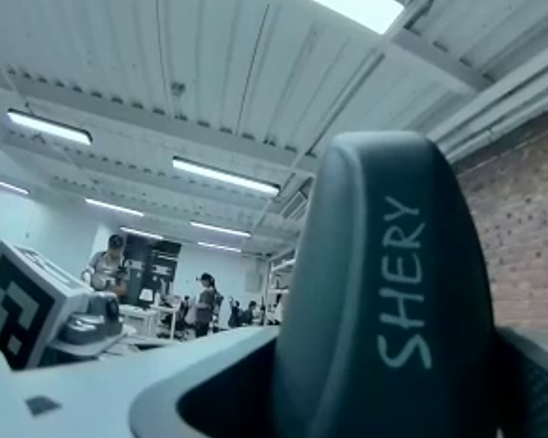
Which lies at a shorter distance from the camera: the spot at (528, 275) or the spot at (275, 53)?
spot at (528, 275)
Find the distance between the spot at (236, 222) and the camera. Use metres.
4.84
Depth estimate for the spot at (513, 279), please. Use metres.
1.24
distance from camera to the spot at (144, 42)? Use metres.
1.97
